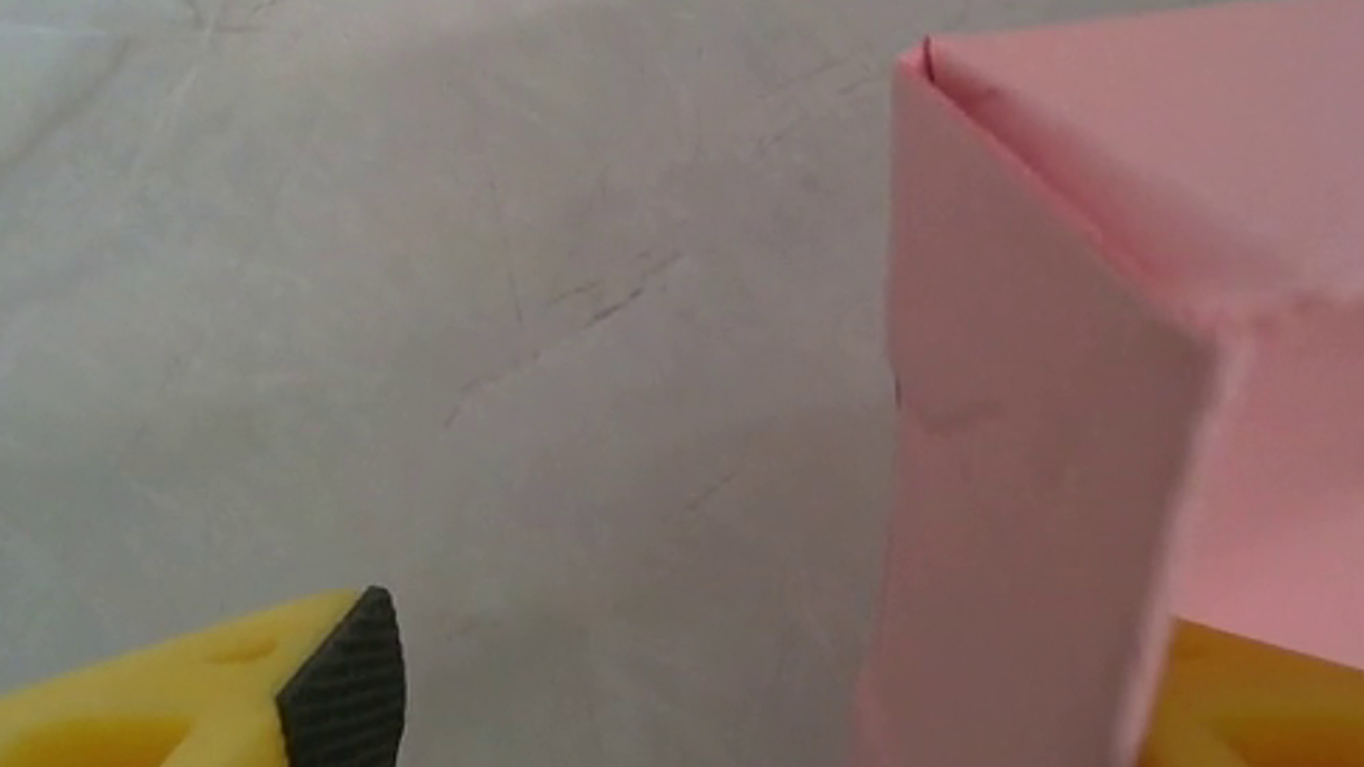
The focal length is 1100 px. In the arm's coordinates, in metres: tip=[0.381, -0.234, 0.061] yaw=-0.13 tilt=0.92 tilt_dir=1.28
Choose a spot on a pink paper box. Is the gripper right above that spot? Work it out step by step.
Pink paper box: pixel (1242, 271)
Going straight down, the gripper lands at: (622, 682)
Gap right in the image ≈ 0.016 m
Gap up in the image ≈ 0.013 m
Image right, in the arm's axes = (cos(yaw), sin(yaw)) = (cos(-0.13), sin(-0.13)) = (0.992, -0.130)
Image up, in the arm's axes = (-sin(yaw), cos(yaw)) = (0.130, 0.992)
Move = gap right × image right + gap up × image up = 0.016 × (0.992, -0.130) + 0.013 × (0.130, 0.992) = (0.018, 0.011) m
New position = tip + move = (0.381, -0.234) + (0.018, 0.011) = (0.399, -0.223) m
Length of the move = √(0.018² + 0.011²) = 0.021 m
Lined up (within 0.02 m)? 0.021 ≥ 0.02, so no
